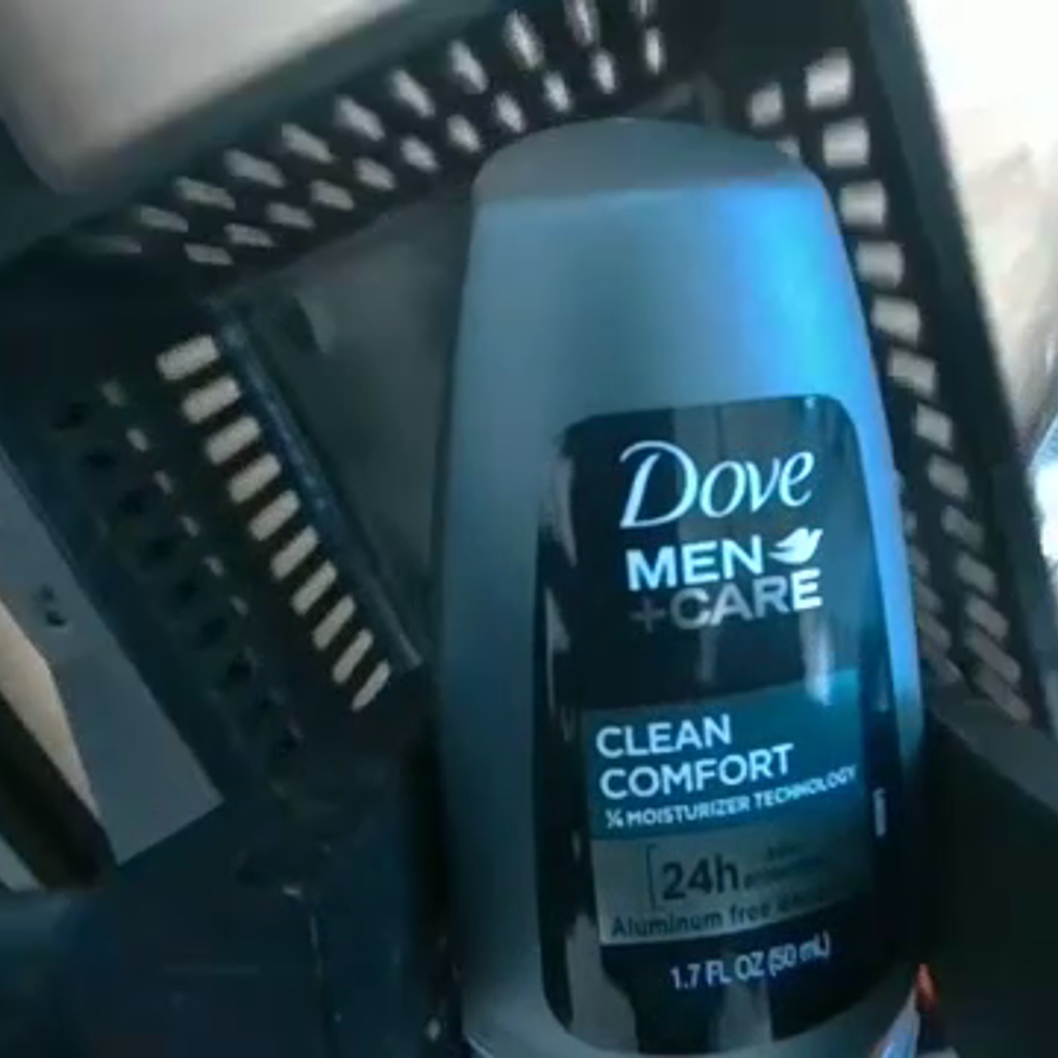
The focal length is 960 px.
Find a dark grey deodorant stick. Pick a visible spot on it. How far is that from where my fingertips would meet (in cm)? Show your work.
Where the fingertips would meet: at (682, 704), depth ≈ 11.0 cm
Dark grey deodorant stick: at (683, 718), depth ≈ 7.3 cm
Ahead = object depth − fingertip depth = 7.3 − 11.0 = -3.7 cm
Right of the fingertips ≈ -0.3 cm
Down from the fingertips ≈ -0.5 cm
Total distance = √(ahead² + right² + down²) = √((-3.7)² + (-0.3)² + (-0.5)²) = 3.7 cm
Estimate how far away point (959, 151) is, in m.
0.14
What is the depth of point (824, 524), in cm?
7.5
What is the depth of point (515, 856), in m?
0.08
